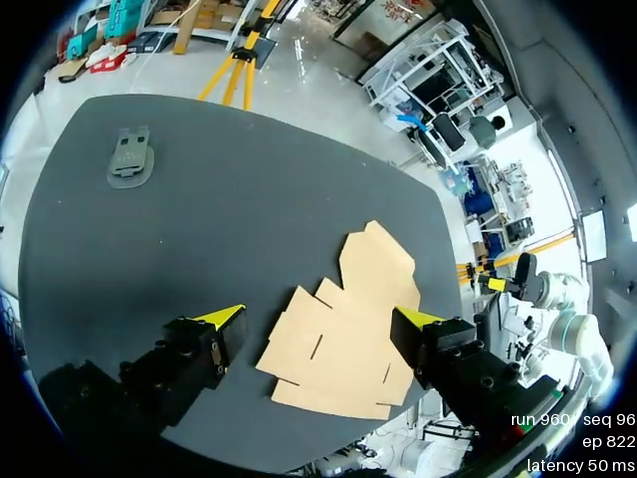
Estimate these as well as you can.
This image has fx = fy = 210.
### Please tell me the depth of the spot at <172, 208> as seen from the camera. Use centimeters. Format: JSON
{"value_cm": 23.7}

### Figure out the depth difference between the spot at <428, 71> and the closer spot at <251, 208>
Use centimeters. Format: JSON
{"value_cm": 155.6}

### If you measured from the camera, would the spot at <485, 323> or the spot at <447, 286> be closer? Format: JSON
{"value": "spot at <447, 286>"}

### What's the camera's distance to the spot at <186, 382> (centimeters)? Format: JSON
{"value_cm": 4.2}

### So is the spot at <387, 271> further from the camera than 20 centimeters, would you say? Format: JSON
{"value": true}

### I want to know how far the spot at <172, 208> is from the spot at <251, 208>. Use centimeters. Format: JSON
{"value_cm": 12.2}

